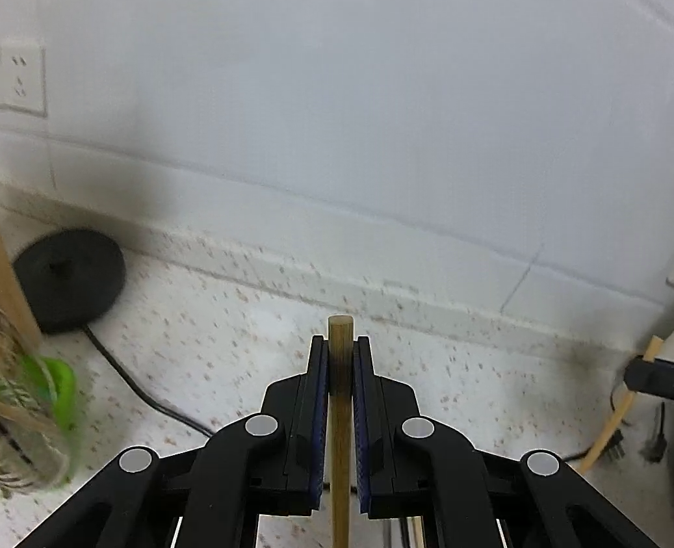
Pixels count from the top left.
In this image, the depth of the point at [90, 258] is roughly 41cm.
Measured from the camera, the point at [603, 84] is 27cm away.
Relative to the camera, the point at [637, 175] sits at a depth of 32cm.
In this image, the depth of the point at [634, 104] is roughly 27cm.
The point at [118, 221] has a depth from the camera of 44cm.
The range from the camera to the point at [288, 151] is 37cm.
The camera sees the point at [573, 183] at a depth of 34cm.
